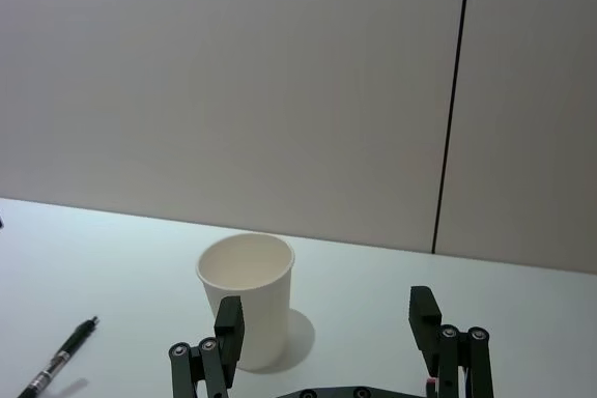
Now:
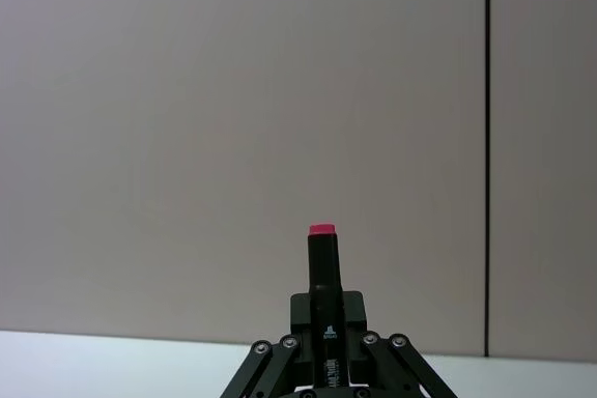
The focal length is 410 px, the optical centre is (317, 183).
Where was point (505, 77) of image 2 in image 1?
[483, 43]
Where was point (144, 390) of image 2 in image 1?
[173, 262]
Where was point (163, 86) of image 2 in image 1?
[223, 20]
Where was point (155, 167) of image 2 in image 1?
[206, 86]
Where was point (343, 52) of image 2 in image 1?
[367, 10]
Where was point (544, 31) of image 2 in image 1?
[515, 12]
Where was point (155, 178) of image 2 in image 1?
[204, 95]
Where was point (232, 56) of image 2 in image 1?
[282, 3]
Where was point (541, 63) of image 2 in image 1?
[510, 36]
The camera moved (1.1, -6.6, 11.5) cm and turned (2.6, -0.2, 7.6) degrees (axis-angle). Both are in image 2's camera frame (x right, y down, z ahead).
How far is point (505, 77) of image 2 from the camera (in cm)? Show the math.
Same point in image 1: (483, 43)
Lens distortion: small
With the camera's turn undone = (483, 43) rotated by (-2.6, 0.2, -7.6) degrees = (464, 43)
Shift in x = 464 - 505 = -41 px
Pixels from centre = 464 - 317 = 147 px
Depth = (focal length · move right - pixels from centre · move ahead) / shift = (410 · 1.1 - 147 · 11.5) / (-41) = (451 - 1690.5) / (-41) = -1239.5 / (-41) = 30.2 cm
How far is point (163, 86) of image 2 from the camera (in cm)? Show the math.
Same point in image 1: (223, 20)
Lens distortion: small
With the camera's turn undone = (223, 20) rotated by (-2.6, 0.2, -7.6) degrees = (207, 55)
Shift in x = 207 - 163 = 44 px
Pixels from centre = 207 - 317 = -110 px
Depth = (focal length · move right - pixels from centre · move ahead) / shift = (410 · 1.1 - (-110) · 11.5) / 44 = (451 - (-1265)) / 44 = 1716 / 44 = 39.0 cm
